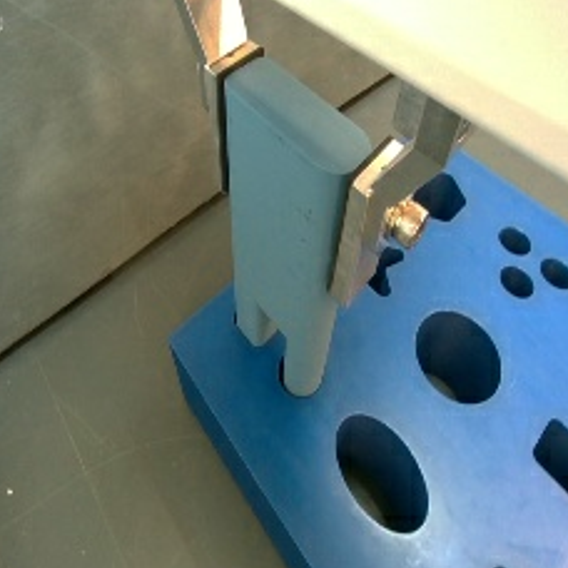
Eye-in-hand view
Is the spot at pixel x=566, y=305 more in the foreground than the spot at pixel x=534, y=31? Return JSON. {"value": false}
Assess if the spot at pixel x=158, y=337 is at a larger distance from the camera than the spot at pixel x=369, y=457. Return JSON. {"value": true}
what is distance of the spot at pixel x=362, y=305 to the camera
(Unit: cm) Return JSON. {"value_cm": 21.6}
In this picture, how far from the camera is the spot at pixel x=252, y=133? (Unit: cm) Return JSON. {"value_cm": 12.8}
